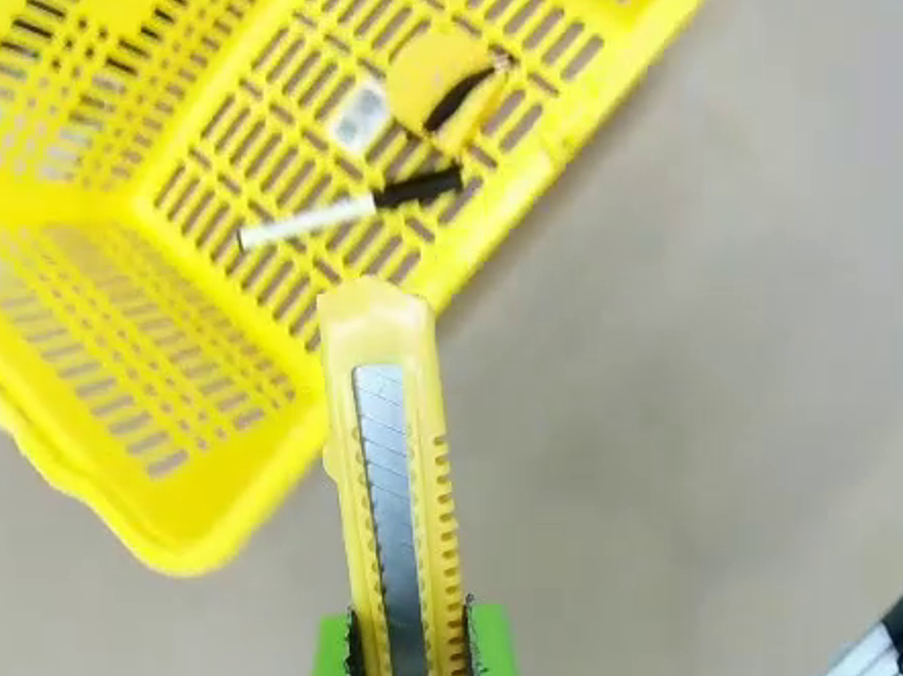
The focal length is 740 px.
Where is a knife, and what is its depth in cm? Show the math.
Position in the image: (391, 489)
Edge pixels: (351, 580), (461, 573)
Size in pixels = sqrt((461 - 351)^2 + (580 - 573)^2) = 110 px
Real size: about 2.1 cm
Distance = focal length * real size / size in pixels = 740 * 2.1 / 110 = 14.1 cm
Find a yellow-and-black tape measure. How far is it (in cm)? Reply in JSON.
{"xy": [448, 88], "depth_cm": 36.1}
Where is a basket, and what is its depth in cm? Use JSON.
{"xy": [64, 323], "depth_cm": 33.4}
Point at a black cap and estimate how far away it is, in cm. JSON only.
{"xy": [423, 186], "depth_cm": 38.7}
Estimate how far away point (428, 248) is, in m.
0.40
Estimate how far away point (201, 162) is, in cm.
43.8
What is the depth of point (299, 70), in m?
0.41
